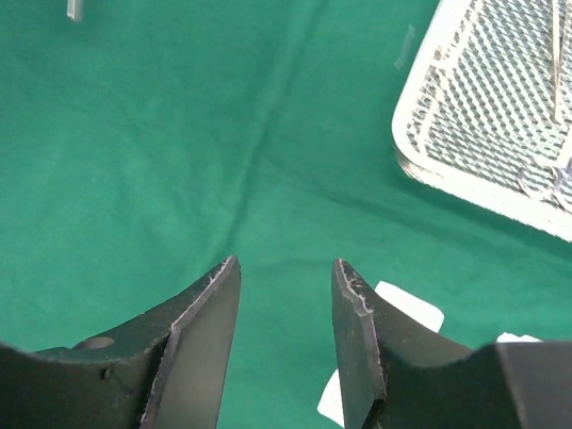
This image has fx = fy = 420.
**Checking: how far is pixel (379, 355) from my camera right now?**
0.068 m

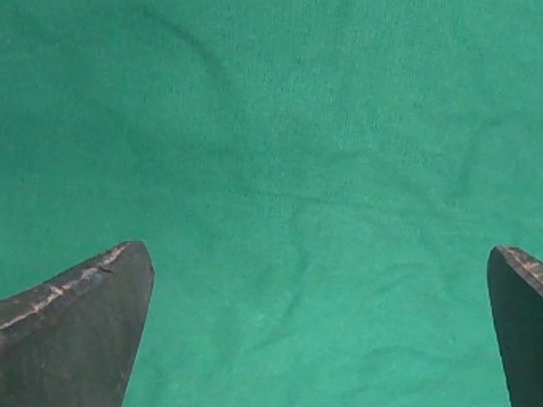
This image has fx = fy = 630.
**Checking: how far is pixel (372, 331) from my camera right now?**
0.324 m

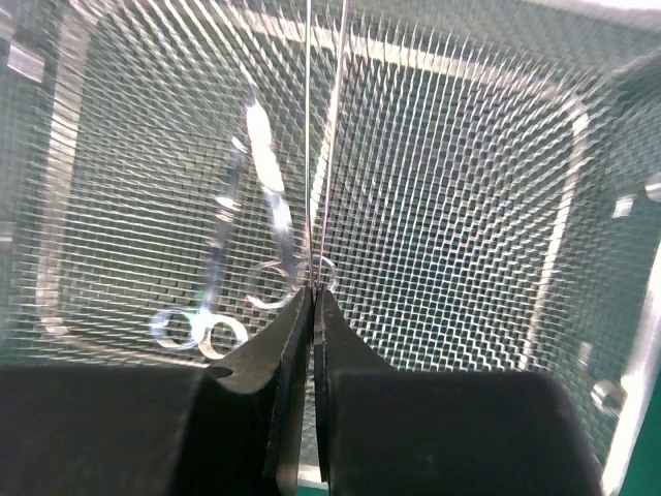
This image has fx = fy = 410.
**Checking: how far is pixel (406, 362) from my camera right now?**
0.269 m

